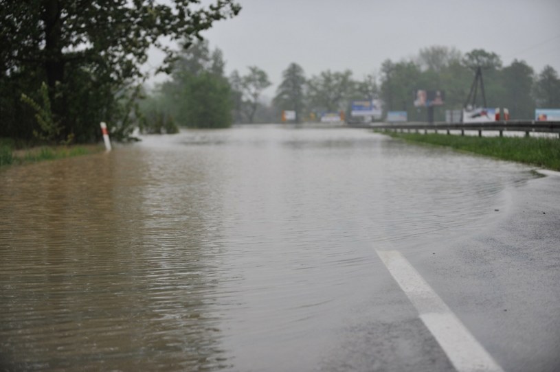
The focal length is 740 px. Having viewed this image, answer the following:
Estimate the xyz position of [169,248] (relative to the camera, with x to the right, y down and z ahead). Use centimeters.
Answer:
(-98, 56, 660)

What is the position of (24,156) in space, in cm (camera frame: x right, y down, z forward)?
(-725, -83, 2103)

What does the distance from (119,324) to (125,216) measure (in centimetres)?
484

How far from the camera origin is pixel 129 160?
69.2 ft

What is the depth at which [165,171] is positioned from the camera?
16828mm

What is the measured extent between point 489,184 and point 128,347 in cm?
975

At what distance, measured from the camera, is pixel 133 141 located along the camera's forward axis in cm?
3794

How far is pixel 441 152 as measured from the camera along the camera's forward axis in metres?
24.6

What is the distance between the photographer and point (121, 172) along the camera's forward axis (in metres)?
16.5

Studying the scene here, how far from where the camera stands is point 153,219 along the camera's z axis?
8.58m

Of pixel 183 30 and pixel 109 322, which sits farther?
pixel 183 30

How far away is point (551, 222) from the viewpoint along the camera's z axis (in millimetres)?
7883

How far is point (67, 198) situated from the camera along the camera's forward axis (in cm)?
1104

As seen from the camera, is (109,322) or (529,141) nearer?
(109,322)

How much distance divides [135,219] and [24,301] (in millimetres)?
3934

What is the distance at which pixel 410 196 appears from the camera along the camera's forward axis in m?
10.8

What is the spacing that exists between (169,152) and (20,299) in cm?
2324

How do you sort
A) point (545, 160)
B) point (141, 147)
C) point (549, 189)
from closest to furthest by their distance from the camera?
1. point (549, 189)
2. point (545, 160)
3. point (141, 147)

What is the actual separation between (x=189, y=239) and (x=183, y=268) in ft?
4.71

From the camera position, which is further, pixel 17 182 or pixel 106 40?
pixel 106 40

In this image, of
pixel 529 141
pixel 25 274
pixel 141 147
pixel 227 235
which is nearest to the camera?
pixel 25 274

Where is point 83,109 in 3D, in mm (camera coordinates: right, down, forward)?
(-7638, -2978, 28828)

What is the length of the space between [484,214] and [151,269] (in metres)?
4.51
